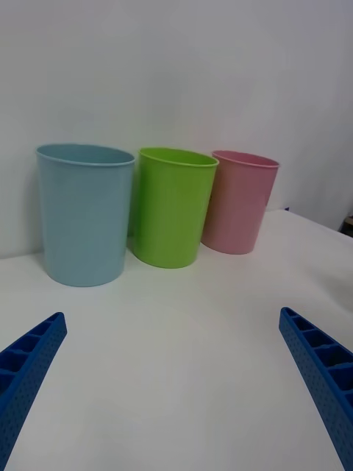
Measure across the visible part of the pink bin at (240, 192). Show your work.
Actual size ≈ 25.9 cm
Edges: (230, 253), (246, 154)
Size in the image = sqrt((246 - 230)^2 + (253 - 154)^2) = 100 px
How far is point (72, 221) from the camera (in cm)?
44.4
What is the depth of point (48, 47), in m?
0.443
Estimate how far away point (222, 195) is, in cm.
63.2
